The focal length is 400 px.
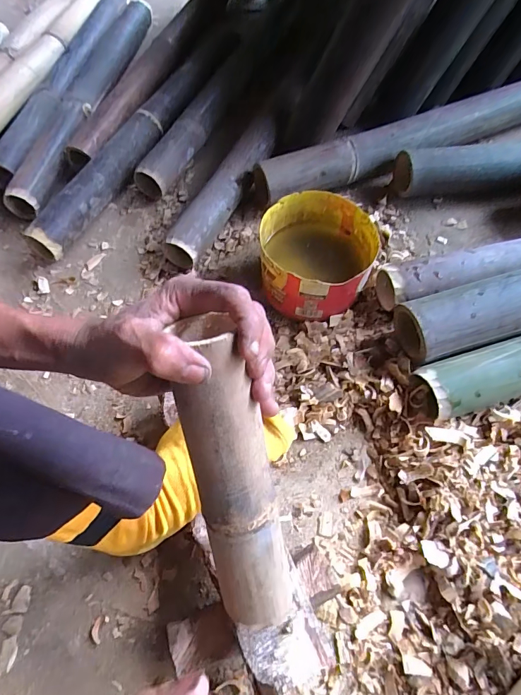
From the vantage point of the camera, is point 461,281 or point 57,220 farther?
point 57,220

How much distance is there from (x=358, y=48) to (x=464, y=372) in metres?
0.450

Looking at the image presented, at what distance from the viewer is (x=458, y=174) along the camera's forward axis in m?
0.596

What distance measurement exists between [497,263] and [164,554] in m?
0.522

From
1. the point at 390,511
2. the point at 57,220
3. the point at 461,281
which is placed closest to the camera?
the point at 390,511

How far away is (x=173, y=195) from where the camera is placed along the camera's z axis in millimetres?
689

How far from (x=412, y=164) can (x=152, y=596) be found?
645 millimetres

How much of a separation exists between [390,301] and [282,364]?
6.87 inches

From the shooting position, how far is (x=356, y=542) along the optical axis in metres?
0.433

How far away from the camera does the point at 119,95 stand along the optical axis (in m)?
0.734

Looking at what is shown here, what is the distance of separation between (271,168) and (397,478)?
464mm

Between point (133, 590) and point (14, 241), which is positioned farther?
point (14, 241)

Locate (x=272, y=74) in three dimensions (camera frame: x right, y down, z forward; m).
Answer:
(0.023, -0.512, 0.750)

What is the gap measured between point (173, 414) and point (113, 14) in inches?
34.93

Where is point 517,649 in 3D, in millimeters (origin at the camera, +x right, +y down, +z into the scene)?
(225, 265, 351)

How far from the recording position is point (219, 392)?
22.8 cm

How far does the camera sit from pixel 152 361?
0.669ft

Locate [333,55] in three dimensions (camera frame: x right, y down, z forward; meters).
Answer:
(0.101, -0.402, 0.551)

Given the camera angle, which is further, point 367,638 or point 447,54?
point 447,54

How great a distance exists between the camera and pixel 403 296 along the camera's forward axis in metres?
0.502

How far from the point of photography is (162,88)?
711mm

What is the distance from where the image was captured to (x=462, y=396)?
1.440 feet

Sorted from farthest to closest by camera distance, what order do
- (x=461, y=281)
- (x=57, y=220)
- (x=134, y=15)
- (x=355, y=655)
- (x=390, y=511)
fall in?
(x=134, y=15), (x=57, y=220), (x=461, y=281), (x=390, y=511), (x=355, y=655)
